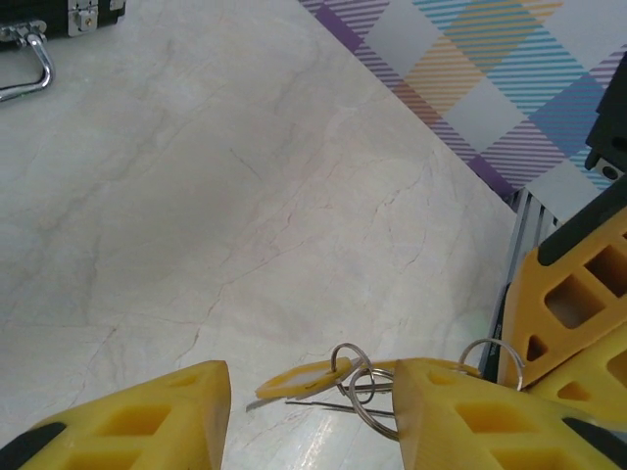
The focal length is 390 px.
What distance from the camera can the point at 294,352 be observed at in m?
0.306

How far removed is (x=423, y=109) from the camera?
2.073 ft

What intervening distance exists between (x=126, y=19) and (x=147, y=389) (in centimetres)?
41.4

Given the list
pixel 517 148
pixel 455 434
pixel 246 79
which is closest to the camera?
pixel 455 434

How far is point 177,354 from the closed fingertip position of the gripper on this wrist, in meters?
0.199

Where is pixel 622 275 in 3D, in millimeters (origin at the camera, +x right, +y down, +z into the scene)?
(76, 9, 91)

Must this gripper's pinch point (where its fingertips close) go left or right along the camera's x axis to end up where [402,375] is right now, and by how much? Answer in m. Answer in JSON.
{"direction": "right", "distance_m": 0.020}

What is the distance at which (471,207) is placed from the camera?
1.717 feet

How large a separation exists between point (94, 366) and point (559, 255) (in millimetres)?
253

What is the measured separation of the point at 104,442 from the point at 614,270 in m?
0.115

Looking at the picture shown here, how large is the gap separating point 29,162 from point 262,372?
22.6 centimetres

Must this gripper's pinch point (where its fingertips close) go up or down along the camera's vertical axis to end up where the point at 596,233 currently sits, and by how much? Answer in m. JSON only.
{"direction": "up", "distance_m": 0.036}

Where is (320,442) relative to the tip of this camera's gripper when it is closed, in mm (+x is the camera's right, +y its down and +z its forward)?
(9, 118, 191)

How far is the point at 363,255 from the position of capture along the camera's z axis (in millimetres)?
388

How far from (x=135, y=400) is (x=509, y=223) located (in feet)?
1.909

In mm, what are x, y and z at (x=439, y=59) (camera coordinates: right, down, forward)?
(198, -266, 575)

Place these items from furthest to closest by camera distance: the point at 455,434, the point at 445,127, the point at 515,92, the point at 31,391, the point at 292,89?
the point at 445,127 > the point at 515,92 > the point at 292,89 > the point at 31,391 > the point at 455,434

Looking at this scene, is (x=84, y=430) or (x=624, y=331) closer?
(x=84, y=430)

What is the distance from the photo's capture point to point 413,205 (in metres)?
0.464

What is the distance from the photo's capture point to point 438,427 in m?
0.064

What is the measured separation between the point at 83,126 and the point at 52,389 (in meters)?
0.197

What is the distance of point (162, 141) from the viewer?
0.333 meters

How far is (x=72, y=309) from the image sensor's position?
0.804 ft

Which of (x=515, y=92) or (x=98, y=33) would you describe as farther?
(x=515, y=92)

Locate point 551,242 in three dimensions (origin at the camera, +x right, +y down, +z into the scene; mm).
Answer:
(63, 2, 99)

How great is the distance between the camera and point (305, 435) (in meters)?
0.281
